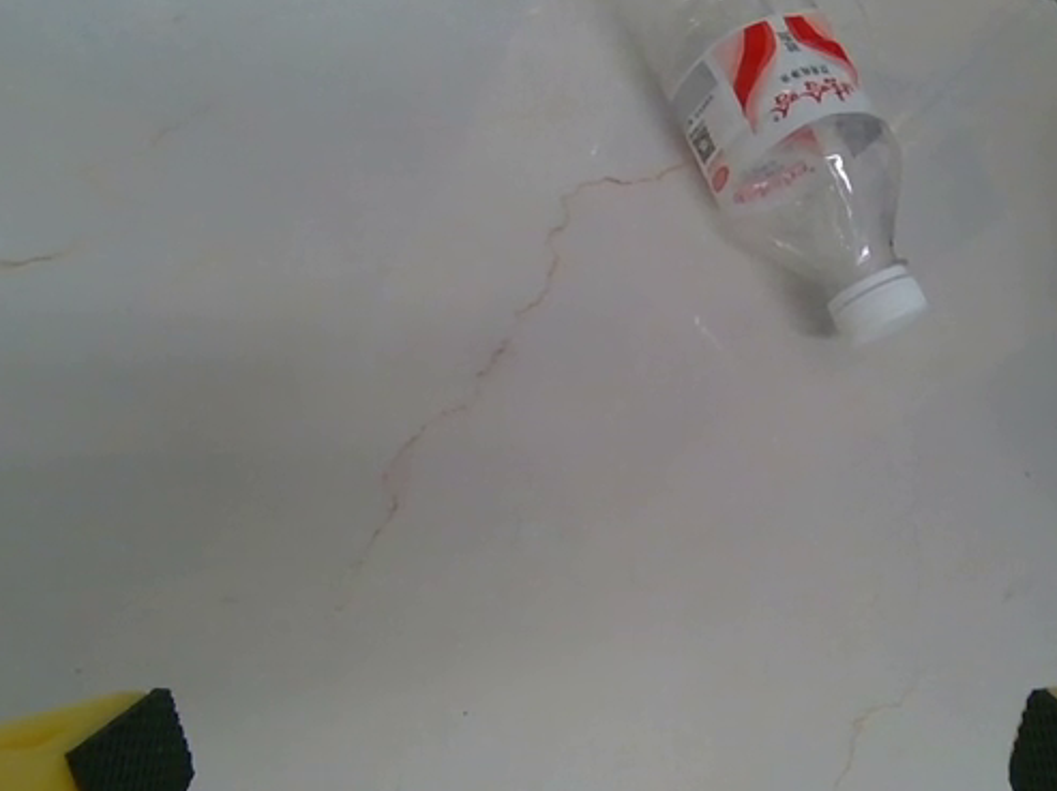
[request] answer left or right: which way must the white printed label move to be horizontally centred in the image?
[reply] left
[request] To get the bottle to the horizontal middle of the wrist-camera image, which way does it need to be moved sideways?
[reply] left
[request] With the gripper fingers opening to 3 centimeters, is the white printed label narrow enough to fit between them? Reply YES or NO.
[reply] NO
